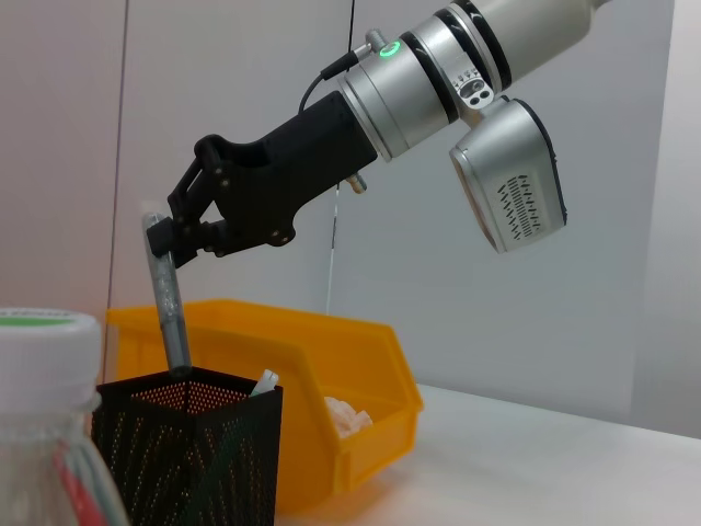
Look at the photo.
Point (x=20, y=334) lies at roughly 13.2 cm from the camera.
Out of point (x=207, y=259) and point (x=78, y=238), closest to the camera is point (x=78, y=238).
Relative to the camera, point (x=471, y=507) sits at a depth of 50.3 cm.
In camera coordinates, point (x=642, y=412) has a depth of 226.0 cm.
